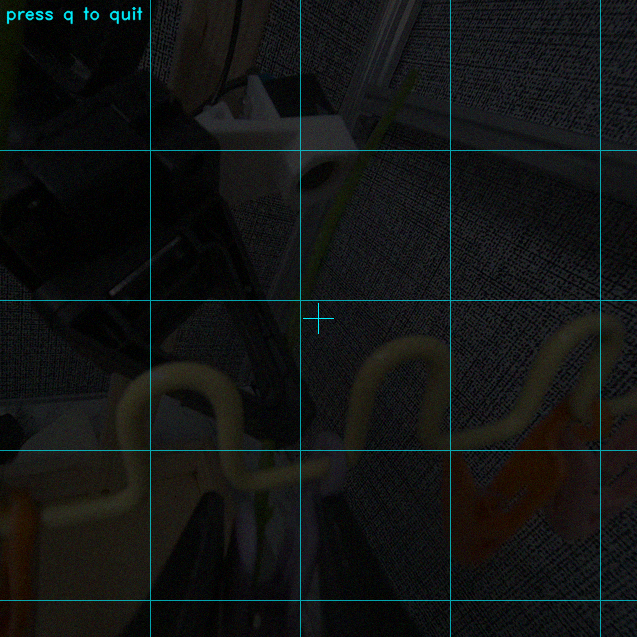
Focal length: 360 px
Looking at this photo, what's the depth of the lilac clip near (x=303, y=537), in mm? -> Roughly 84 millimetres.
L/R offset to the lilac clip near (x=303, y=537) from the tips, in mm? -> 8 millimetres to the right.
